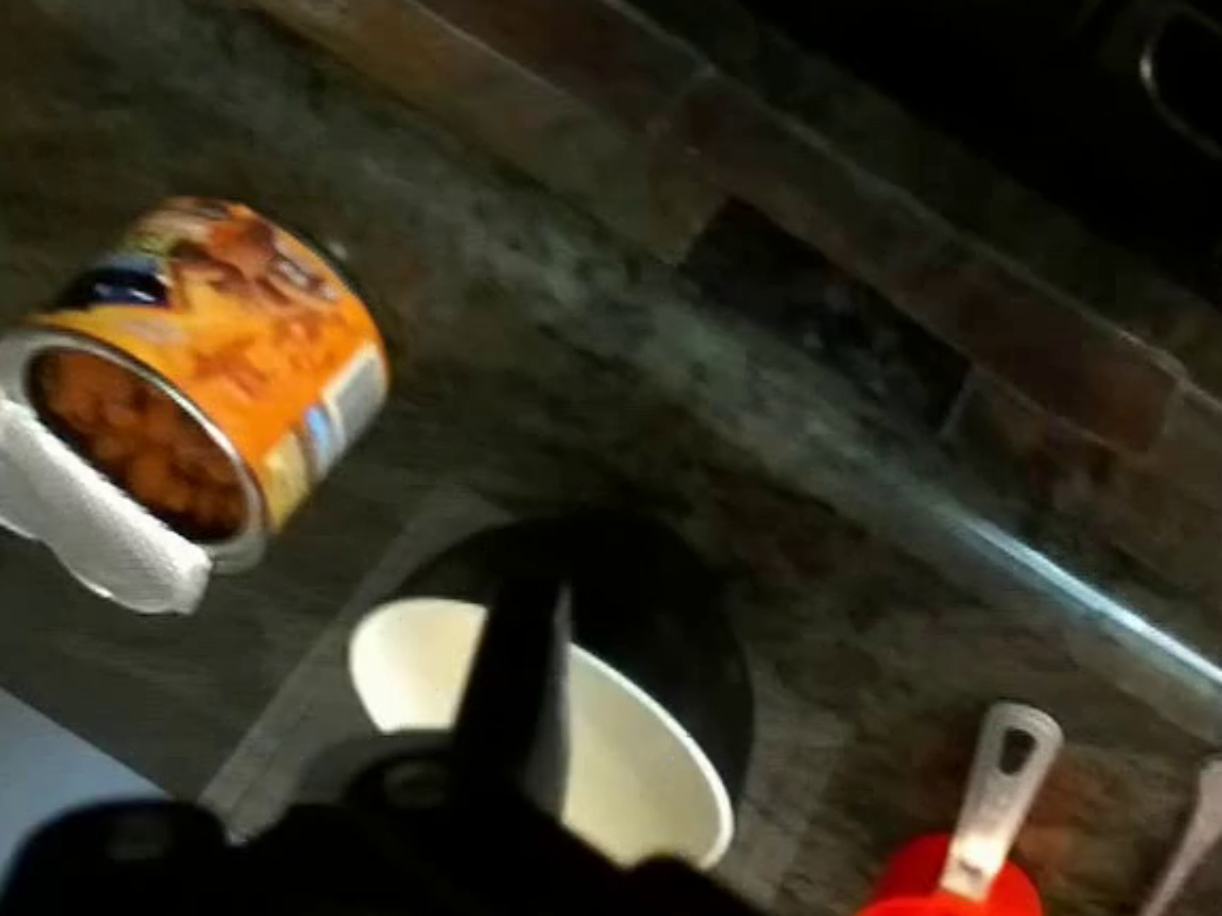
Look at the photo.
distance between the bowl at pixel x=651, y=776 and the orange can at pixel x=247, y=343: 0.158 m
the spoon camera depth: 0.432 m
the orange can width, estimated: 0.079 m
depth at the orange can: 0.395 m
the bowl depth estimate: 0.427 m
